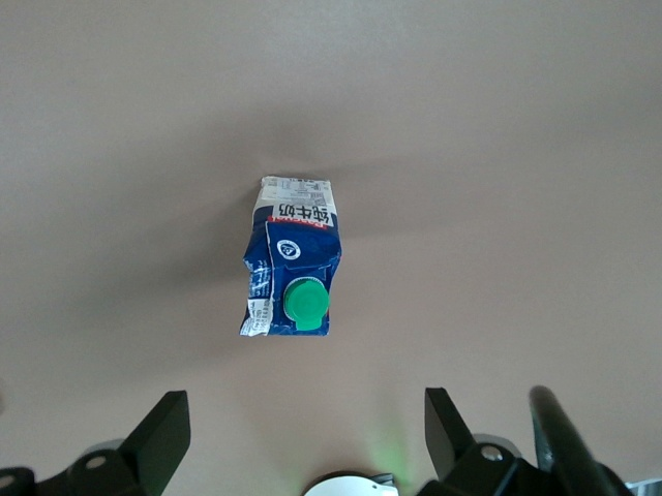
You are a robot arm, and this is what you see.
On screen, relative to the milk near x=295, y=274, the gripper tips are lower.
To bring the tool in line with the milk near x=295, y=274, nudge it left.
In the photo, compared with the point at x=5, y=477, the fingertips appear higher.
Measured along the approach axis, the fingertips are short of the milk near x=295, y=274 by 121mm.
